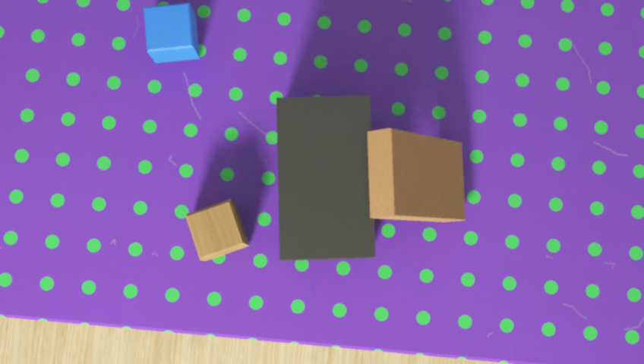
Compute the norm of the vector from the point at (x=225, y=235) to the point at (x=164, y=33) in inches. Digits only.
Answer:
4.8
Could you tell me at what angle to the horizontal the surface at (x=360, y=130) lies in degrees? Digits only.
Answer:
0
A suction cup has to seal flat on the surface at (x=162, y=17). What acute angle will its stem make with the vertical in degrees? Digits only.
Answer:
0
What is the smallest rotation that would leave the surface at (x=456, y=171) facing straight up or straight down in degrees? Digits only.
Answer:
49
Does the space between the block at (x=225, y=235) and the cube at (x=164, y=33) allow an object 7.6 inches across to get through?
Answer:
no
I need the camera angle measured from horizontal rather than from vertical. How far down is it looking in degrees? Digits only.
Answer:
84
